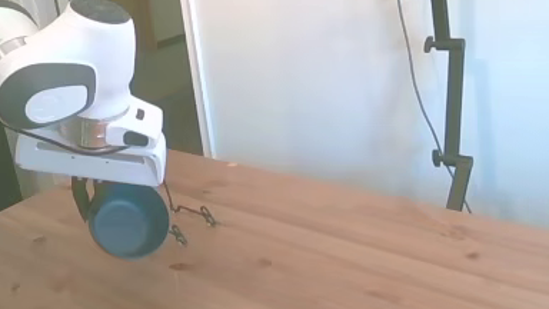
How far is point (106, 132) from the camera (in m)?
0.689
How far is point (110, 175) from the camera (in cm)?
75.6
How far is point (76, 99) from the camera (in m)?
0.616
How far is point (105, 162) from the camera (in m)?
0.744
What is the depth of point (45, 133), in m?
0.720
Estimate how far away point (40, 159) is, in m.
0.743
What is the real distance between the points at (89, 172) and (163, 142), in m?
0.107
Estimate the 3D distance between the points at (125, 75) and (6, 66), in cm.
13.6
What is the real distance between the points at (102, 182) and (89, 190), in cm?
2.9
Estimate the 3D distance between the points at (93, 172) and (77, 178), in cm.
3.1
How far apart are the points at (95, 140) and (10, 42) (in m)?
0.161
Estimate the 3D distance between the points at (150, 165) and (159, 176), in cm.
2.1
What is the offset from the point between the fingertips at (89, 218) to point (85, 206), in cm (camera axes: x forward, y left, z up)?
-2.8, -0.1, 2.3
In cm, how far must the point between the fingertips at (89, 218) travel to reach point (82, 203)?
4.1
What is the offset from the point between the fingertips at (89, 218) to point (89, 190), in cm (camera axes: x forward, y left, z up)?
-4.0, -1.0, 4.7
